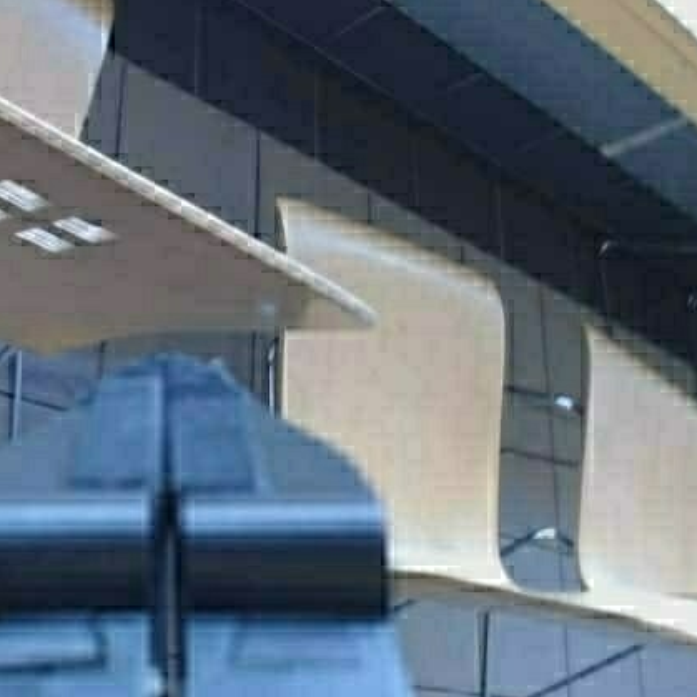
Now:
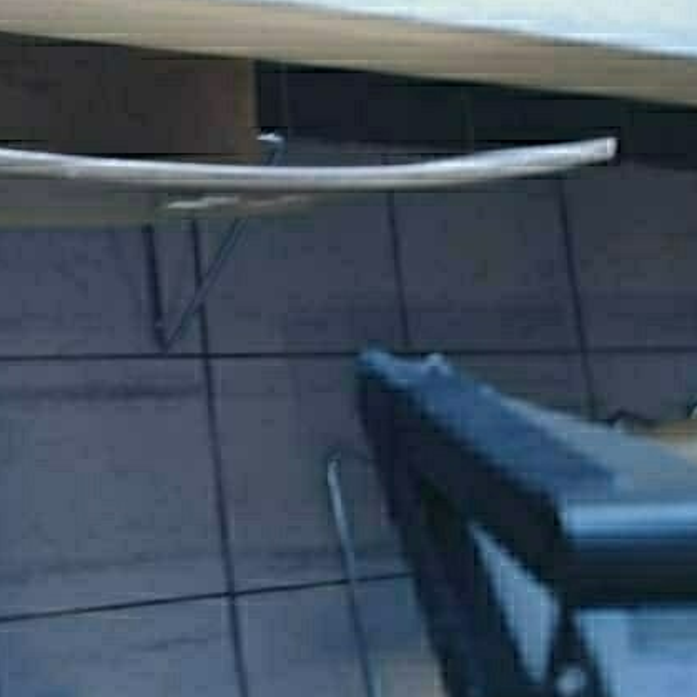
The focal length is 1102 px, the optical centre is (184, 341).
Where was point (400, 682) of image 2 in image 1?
out of view
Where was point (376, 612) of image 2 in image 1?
out of view
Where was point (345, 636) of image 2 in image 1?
out of view
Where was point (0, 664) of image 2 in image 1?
out of view
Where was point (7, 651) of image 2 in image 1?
out of view
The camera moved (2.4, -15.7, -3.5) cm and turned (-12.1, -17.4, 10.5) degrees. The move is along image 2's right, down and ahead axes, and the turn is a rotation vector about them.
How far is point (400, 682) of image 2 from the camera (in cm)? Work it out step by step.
Same point in image 1: out of view, so can't triangulate
Depth ≈ 131.4 cm
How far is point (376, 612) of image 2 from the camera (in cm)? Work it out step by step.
Same point in image 1: out of view, so can't triangulate
Depth ≈ 131.6 cm
